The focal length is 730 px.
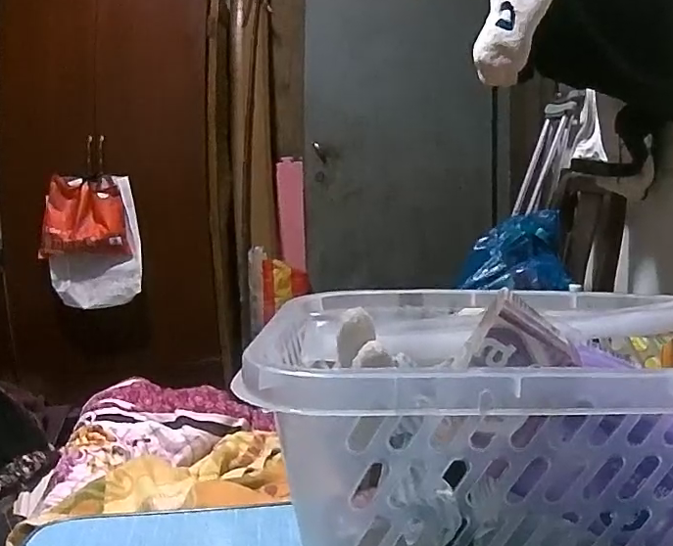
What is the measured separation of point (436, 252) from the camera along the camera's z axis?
2.866 meters

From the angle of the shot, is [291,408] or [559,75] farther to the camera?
[559,75]

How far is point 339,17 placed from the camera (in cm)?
270.7

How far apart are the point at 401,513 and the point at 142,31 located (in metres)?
2.392

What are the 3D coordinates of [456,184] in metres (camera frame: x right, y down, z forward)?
(0.458, -0.352, 2.849)

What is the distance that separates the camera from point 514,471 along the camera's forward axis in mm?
284

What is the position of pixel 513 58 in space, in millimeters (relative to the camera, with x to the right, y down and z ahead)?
(310, -410, 1304)

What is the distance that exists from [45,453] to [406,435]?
122.7 cm

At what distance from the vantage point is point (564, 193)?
1.910 metres

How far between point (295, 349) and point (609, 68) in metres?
1.202

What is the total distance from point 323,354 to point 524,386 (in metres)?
0.116

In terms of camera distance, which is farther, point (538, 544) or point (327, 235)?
point (327, 235)

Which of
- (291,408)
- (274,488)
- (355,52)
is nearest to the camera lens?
(291,408)

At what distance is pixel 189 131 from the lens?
2.432 meters

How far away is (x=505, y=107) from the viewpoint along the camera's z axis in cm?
283.3

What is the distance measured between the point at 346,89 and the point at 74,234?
1.122 meters

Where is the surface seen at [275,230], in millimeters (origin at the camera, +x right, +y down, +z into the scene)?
(-237, -167, 2831)

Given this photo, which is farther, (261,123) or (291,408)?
(261,123)

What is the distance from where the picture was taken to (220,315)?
2.532 m

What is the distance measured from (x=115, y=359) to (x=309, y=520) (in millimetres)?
2326

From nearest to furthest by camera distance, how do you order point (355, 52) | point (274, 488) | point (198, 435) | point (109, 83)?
point (274, 488) < point (198, 435) < point (109, 83) < point (355, 52)

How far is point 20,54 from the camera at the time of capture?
7.715 ft

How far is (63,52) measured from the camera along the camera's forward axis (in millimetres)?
2364
